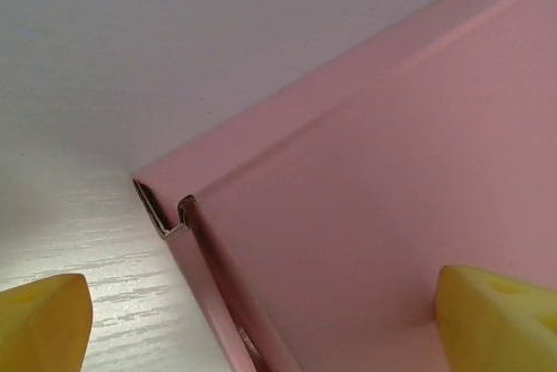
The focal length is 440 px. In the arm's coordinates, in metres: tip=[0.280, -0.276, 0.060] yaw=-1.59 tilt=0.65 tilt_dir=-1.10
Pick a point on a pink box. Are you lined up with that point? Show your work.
Pink box: pixel (449, 141)
Spot straight below the gripper: (255, 294)
Gap right in the image ~ 0.048 m
Gap up in the image ~ 0.029 m
Image right, in the arm's axes = (cos(yaw), sin(yaw)) = (cos(-1.59), sin(-1.59)) = (-0.019, -1.000)
Image up, in the arm's axes = (-sin(yaw), cos(yaw)) = (1.000, -0.019)
Move = gap right * image right + gap up * image up = 0.048 * (-0.019, -1.000) + 0.029 * (1.000, -0.019) = (0.028, -0.049) m
Goal = tip + move = (0.280, -0.276) + (0.028, -0.049) = (0.308, -0.325) m
Distance to move = sqrt(0.028**2 + (-0.049)**2) = 0.056 m
Lined up (within 0.02 m)? 0.056 >= 0.02, so no
